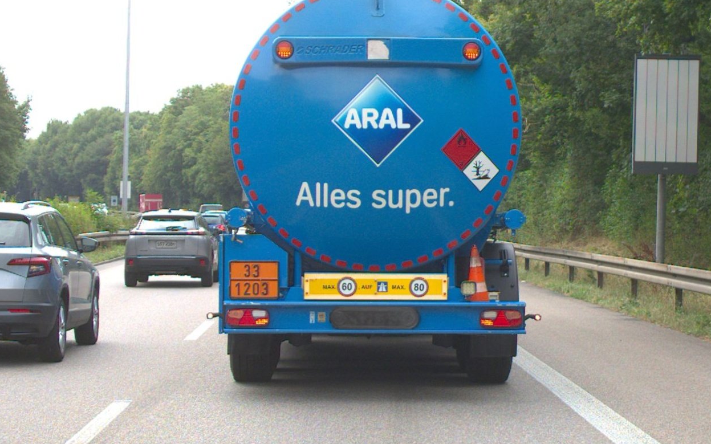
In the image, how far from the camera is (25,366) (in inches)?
745

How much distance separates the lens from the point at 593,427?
1368cm

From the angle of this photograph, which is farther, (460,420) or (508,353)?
(508,353)

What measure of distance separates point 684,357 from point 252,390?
19.5ft

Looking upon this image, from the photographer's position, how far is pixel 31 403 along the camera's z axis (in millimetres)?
15271

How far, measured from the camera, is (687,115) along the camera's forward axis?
38449mm

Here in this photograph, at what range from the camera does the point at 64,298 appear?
18860 millimetres

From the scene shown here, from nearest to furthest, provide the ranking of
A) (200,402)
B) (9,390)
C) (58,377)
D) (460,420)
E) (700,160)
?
1. (460,420)
2. (200,402)
3. (9,390)
4. (58,377)
5. (700,160)

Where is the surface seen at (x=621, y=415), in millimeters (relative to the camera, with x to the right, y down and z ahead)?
(1989, 1436, 14580)

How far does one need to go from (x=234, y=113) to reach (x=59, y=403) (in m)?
2.62

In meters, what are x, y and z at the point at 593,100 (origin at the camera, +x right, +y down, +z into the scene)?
(6.36, -3.21, 52.13)

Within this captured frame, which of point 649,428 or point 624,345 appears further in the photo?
point 624,345

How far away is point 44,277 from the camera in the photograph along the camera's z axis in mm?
18075

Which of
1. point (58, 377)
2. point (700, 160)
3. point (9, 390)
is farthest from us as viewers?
point (700, 160)

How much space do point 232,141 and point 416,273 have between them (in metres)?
1.75

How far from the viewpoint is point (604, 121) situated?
190 ft

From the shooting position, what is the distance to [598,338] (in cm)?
2389

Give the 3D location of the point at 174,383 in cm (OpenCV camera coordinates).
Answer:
(-158, 141, 1713)

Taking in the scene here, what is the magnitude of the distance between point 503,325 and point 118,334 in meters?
10.1

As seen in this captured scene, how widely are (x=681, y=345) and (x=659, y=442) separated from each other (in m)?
9.74

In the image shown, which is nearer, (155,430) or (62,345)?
(155,430)

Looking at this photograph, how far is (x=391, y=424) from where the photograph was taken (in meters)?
14.3

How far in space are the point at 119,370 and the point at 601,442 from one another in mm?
6706
